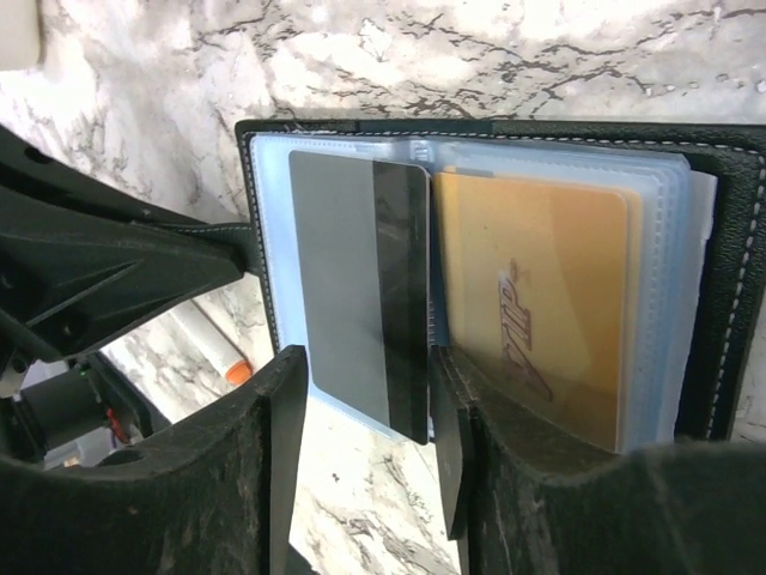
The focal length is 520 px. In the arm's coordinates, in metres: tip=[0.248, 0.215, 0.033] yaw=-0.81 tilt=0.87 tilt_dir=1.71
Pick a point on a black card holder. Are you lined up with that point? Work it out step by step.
Black card holder: pixel (740, 152)
Where the gripper would land if lowered vertically: (395, 341)
Gap right in the picture ≈ 0.075 m
Gap up in the picture ≈ 0.063 m
Picture right, in the arm's axes = (cos(yaw), sin(yaw)) = (cos(-0.81), sin(-0.81)) = (0.689, -0.724)
Picture up, in the arm's axes = (-sin(yaw), cos(yaw)) = (0.724, 0.689)
Move = gap right * picture right + gap up * picture up = 0.075 * (0.689, -0.724) + 0.063 * (0.724, 0.689) = (0.097, -0.011) m
New position = tip + move = (0.248, 0.215) + (0.097, -0.011) = (0.345, 0.204) m
Distance to move = sqrt(0.097^2 + (-0.011)^2) = 0.098 m
Lined up (within 0.02 m)? 0.098 >= 0.02, so no
